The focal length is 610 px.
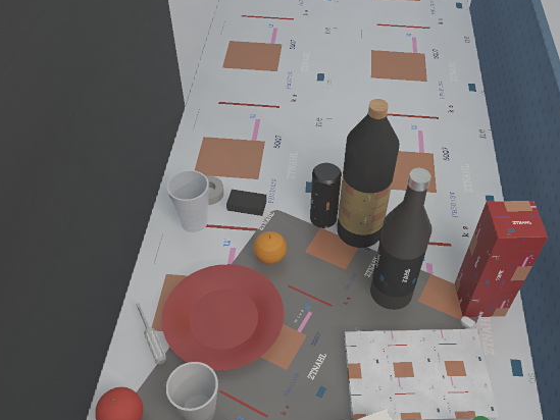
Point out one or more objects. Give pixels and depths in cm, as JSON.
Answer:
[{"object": "book", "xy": [419, 375], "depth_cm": 96.0}, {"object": "box", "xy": [499, 257], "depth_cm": 91.4}, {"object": "cup", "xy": [190, 209], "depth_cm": 111.3}, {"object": "screwdriver", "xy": [152, 340], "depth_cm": 100.4}]

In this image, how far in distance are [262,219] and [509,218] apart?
0.481 m

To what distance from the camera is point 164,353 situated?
0.998 meters

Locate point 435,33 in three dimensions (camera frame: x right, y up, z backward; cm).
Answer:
(41.4, 47.3, -161.5)

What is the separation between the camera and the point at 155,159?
2103 mm

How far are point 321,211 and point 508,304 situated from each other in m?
0.367

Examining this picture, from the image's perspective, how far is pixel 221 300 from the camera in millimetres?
1071

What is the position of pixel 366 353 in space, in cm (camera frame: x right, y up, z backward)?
(14.2, -23.4, -98.7)

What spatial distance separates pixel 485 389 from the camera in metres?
0.944

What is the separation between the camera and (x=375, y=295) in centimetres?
105.8

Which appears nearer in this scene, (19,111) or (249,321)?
(249,321)

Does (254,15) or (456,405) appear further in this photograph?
(254,15)

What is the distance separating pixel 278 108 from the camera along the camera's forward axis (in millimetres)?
1415

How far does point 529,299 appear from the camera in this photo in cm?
122.0

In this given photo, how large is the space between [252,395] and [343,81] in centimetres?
82.4

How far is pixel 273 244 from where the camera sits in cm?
108.8

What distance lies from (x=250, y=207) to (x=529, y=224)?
0.523 m

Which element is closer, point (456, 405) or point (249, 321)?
point (456, 405)
